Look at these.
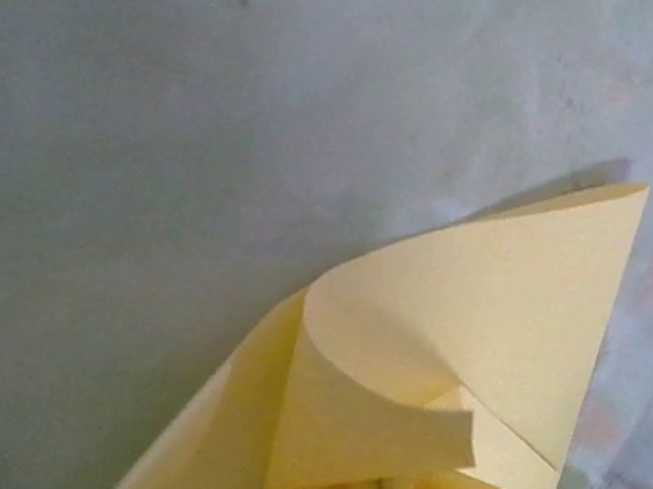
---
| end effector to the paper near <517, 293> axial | 1.6 cm |
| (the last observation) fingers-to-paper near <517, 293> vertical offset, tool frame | up: 1.4 cm |
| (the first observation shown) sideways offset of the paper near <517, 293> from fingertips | right: 2.0 cm |
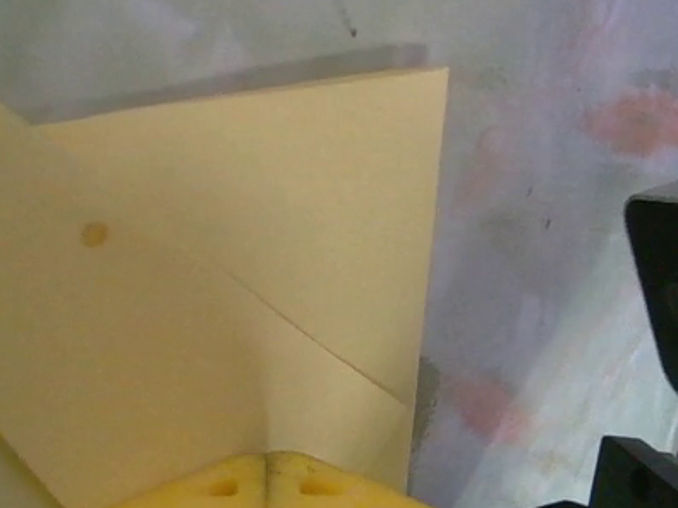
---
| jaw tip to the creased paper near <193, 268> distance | 3.2 cm |
